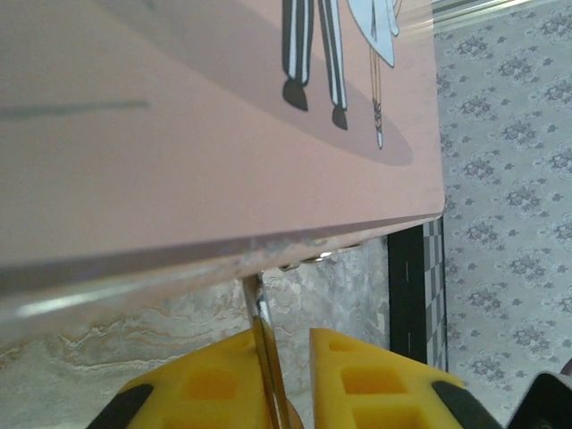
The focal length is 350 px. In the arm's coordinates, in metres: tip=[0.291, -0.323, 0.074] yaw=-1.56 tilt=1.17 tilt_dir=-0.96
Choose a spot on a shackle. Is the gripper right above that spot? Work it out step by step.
Shackle: at (261, 331)
Going straight down, the gripper lands at: (143, 325)
Offset right in the image ≈ -0.025 m (measured parallel to the ground, though from here the point appears right of the landing spot)
Offset up in the image ≈ 0.010 m
Image right, in the arm's axes = (cos(yaw), sin(yaw)) = (cos(-1.56), sin(-1.56)) = (0.011, -1.000)
Image up, in the arm's axes = (-sin(yaw), cos(yaw)) = (1.000, 0.011)
Move = offset right × image right + offset up × image up = -0.025 × (0.011, -1.000) + 0.010 × (1.000, 0.011) = (0.010, 0.025) m
New position = tip + move = (0.291, -0.323) + (0.010, 0.025) = (0.301, -0.298) m
Length of the move = √(0.010² + 0.025²) = 0.027 m
Lined up (within 0.02 m)? 0.027 ≥ 0.02, so no
